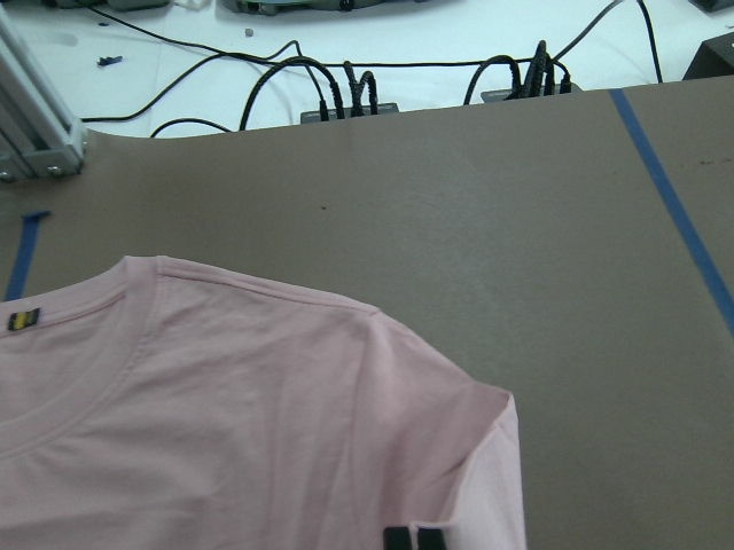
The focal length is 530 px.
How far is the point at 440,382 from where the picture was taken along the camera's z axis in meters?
0.27

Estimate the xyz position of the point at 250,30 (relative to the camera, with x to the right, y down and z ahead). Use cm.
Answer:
(-13.5, -27.9, 60.8)

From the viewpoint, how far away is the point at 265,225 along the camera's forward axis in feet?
1.09

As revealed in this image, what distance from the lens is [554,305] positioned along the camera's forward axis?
0.29 m

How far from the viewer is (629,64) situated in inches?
21.70

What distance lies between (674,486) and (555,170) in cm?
19.6

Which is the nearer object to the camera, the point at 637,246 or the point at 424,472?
the point at 424,472

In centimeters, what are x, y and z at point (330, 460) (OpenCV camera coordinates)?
(-1.8, 8.9, 25.3)

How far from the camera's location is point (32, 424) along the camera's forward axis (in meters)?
0.27

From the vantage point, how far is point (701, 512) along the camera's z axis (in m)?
0.24

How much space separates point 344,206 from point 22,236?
0.20 metres

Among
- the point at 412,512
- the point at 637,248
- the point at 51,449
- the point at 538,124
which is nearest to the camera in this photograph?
the point at 412,512

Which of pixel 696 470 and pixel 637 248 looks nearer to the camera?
pixel 696 470

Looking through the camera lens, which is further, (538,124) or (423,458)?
(538,124)

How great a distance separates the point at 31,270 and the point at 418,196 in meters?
0.24

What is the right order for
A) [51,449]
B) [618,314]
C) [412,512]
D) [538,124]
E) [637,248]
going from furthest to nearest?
[538,124], [637,248], [618,314], [51,449], [412,512]

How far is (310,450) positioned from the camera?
0.26 m

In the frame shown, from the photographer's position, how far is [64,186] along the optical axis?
351 mm

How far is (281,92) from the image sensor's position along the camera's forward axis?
55.4 centimetres

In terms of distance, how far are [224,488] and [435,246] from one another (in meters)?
0.17

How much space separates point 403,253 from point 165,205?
6.18 inches

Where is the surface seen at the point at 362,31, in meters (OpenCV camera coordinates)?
(-0.006, -0.274, 0.599)

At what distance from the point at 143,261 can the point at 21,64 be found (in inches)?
5.01
